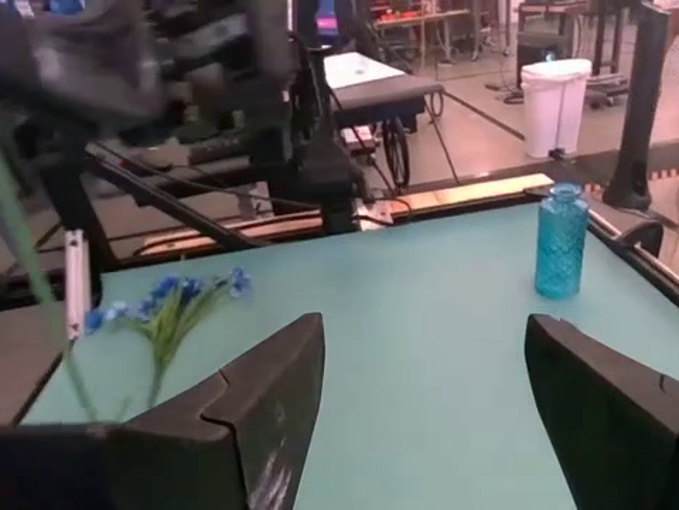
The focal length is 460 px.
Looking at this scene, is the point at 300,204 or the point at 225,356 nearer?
the point at 225,356

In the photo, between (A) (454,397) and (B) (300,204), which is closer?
(A) (454,397)

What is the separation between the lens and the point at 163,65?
0.22 m

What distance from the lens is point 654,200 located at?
247.1 cm

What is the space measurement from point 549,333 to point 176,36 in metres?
0.21

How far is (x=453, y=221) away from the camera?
0.76 metres

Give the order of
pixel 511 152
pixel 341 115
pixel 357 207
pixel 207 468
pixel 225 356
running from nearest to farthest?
pixel 207 468 < pixel 225 356 < pixel 357 207 < pixel 341 115 < pixel 511 152

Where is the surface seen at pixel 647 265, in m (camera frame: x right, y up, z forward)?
(0.392, -0.013, 0.544)

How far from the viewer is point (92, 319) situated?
2.151 feet

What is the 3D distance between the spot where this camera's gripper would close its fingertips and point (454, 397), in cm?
36.7

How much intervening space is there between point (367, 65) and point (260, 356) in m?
1.36

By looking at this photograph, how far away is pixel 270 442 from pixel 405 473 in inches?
13.90

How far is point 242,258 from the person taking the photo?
0.75 meters

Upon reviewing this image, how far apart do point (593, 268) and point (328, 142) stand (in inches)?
15.68

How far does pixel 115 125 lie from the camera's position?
0.23 metres

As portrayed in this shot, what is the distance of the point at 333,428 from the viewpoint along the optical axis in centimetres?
43.8

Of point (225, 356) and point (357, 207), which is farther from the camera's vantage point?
point (357, 207)

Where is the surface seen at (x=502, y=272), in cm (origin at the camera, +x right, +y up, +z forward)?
(22.5, -2.4, 60.9)

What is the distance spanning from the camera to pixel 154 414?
6.4 centimetres

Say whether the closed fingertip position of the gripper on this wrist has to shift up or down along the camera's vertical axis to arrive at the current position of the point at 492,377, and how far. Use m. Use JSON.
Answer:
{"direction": "down", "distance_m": 0.106}

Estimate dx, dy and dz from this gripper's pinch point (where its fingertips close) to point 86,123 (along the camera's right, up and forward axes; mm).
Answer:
(-138, 80, 117)

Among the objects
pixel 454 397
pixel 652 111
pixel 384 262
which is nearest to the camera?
pixel 454 397

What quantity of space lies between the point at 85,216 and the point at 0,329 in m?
0.23

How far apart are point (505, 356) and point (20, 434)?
0.49 meters

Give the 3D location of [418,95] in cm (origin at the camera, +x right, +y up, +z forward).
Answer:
(19.3, 38.6, 109.7)

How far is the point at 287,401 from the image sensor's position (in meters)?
0.08

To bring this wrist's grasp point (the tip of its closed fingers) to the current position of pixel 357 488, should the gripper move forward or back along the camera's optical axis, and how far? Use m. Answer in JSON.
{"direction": "forward", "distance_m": 0.272}
